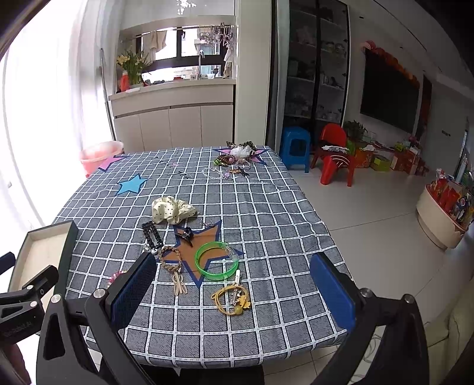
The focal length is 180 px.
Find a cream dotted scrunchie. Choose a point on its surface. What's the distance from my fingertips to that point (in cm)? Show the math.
Where the fingertips would meet: pixel (233, 252), depth ≈ 12.9 cm
Cream dotted scrunchie: pixel (171, 208), depth ≈ 36.2 cm
Forward = object depth - fingertip depth = 36.2 - 12.9 = 23.3 cm
Right of the fingertips ≈ -12.5 cm
Down from the fingertips ≈ -2.3 cm
Distance = √(forward² + right² + down²) = √(23.3² + (-12.5)² + (-2.3)²) = 26.5 cm
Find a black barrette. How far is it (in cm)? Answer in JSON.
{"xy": [152, 233], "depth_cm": 35.9}
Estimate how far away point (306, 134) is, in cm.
160.8
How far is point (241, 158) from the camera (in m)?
0.632
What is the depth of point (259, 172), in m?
0.598
